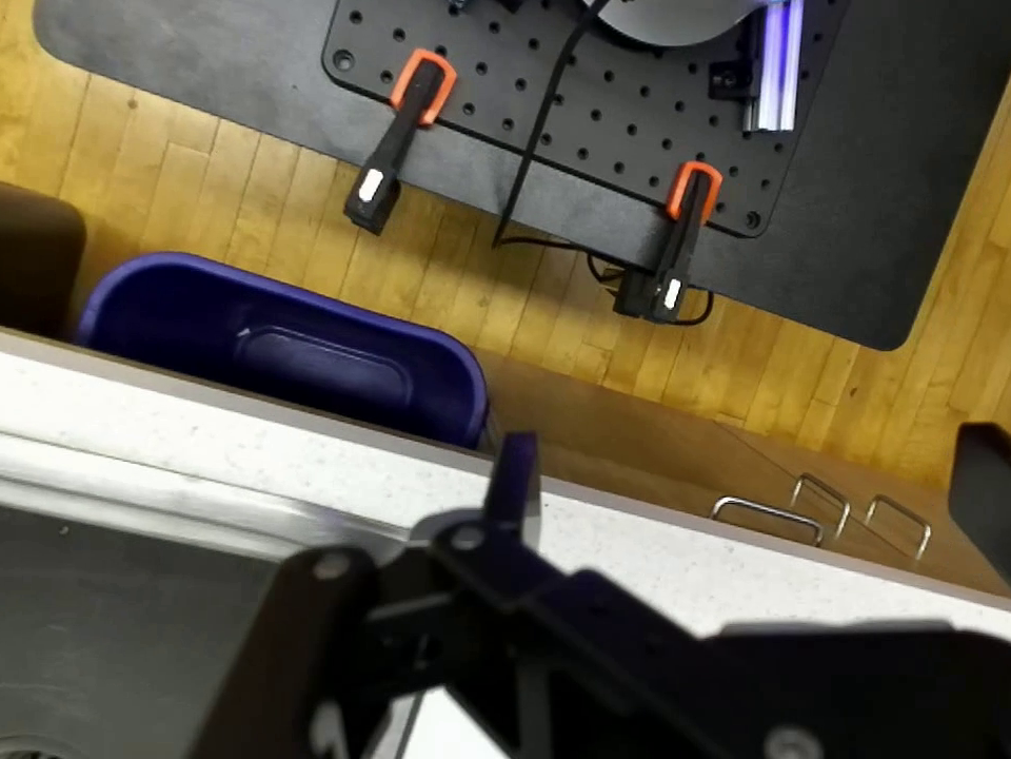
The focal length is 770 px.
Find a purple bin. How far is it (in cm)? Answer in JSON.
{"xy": [162, 307], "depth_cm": 82.7}
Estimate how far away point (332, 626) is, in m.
0.096
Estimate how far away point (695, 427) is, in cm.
121.7
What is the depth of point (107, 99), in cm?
106.6
